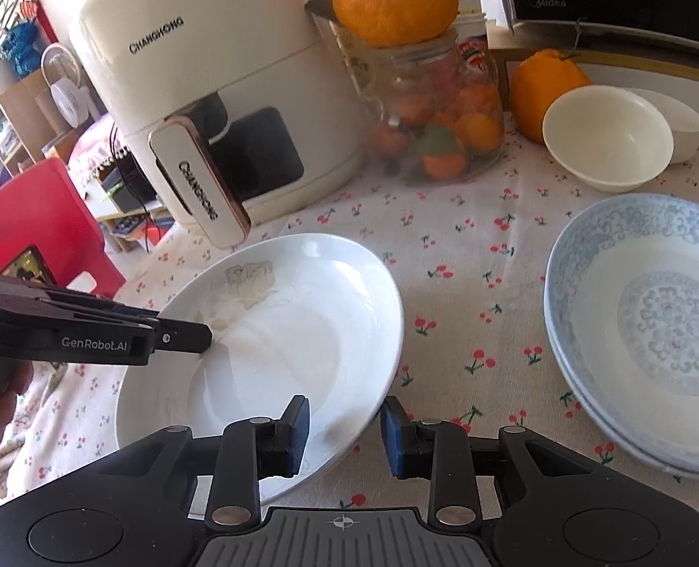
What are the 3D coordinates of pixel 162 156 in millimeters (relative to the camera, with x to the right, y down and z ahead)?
(-133, -94, 242)

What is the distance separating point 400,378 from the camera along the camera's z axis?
0.662ft

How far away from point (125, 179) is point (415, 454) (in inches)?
38.06

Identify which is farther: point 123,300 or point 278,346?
point 123,300

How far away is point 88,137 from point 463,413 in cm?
113.4

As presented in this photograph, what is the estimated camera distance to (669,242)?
0.604 feet

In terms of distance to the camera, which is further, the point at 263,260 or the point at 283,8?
the point at 283,8

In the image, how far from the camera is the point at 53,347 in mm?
117

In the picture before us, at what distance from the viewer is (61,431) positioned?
24.9 cm

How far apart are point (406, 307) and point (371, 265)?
0.220 feet

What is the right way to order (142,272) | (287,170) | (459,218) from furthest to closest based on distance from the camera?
(142,272) → (287,170) → (459,218)

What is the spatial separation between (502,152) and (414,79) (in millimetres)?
112

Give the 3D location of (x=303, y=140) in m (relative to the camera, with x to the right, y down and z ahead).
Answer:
(-0.039, -0.123, 0.311)

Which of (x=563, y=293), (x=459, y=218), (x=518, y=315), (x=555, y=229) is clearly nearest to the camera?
(x=563, y=293)

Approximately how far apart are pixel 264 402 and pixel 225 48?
0.843 feet

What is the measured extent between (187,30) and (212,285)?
0.668 feet

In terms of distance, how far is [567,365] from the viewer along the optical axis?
14.4 cm

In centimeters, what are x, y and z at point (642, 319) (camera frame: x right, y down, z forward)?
(16.5, 1.7, 16.9)

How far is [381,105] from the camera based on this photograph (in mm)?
289

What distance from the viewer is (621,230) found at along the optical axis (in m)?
0.196

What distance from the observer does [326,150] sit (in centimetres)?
32.7

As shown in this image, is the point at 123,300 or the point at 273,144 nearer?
the point at 273,144

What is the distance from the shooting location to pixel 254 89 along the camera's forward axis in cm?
27.1
